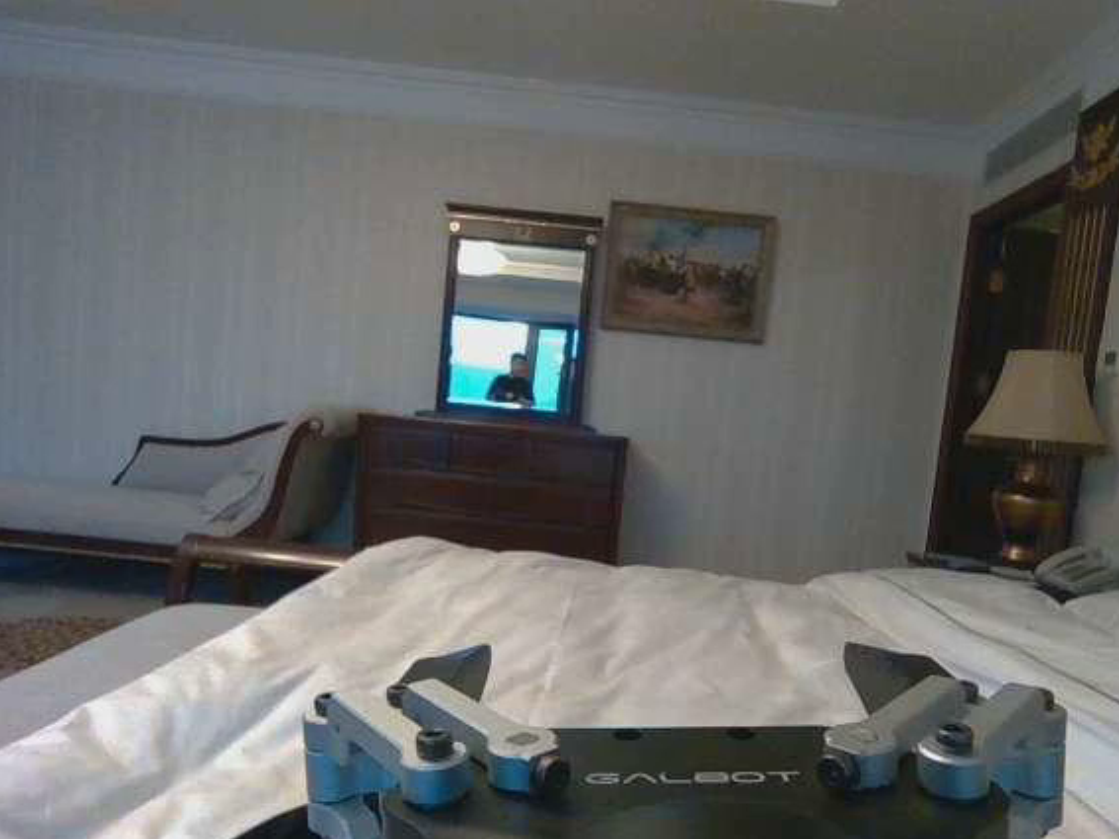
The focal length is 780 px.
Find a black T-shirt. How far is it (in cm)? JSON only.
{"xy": [508, 387], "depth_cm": 365.0}
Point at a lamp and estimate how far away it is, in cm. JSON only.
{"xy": [1039, 413], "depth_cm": 237.7}
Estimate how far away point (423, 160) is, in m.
3.565
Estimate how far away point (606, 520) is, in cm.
325.9
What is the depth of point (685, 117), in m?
3.580
